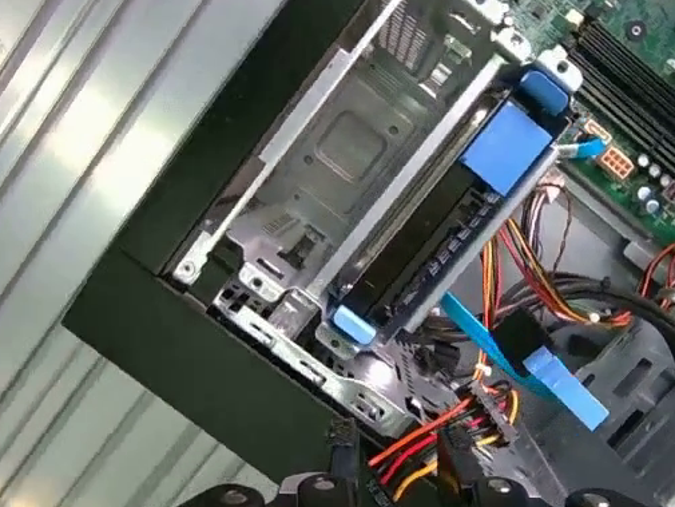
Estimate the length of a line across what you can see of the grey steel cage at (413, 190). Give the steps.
Physical size ≈ 13.6 cm
Endpoints: (285, 363), (525, 42)
Apparent size = sqrt((525 - 285)^2 + (363 - 42)^2) = 401 px
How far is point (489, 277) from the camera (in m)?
0.28
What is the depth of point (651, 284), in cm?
33.3
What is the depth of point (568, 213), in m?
0.33
